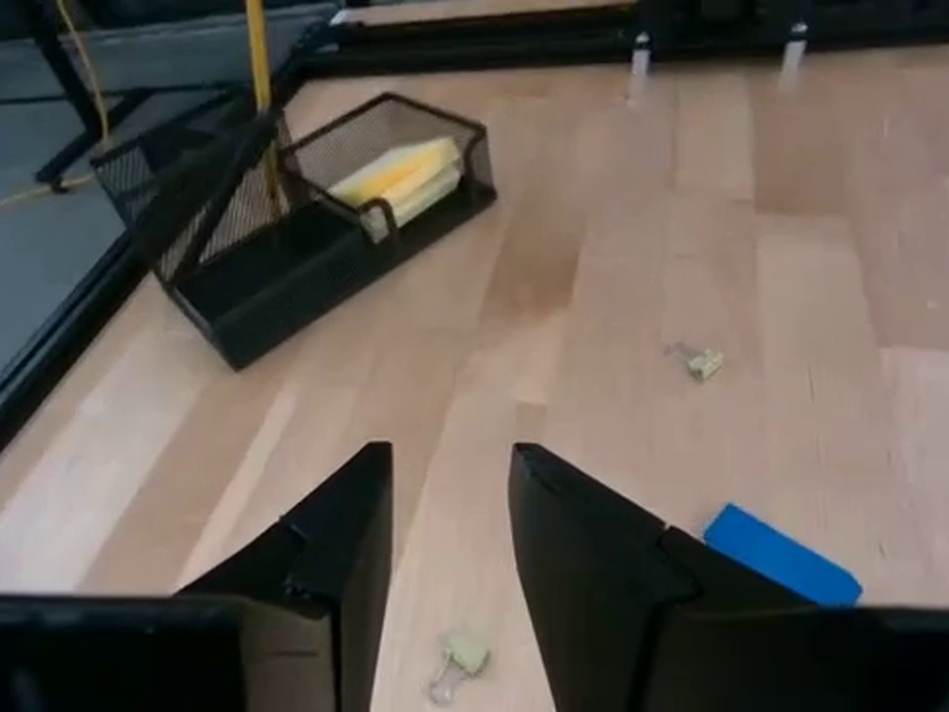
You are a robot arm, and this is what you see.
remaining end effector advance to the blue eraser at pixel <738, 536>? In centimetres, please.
About 10.6 centimetres.
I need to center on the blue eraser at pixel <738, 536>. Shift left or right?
Right.
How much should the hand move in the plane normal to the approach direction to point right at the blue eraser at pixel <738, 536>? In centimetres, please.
Right: 11.8 centimetres, then down: 8.8 centimetres.
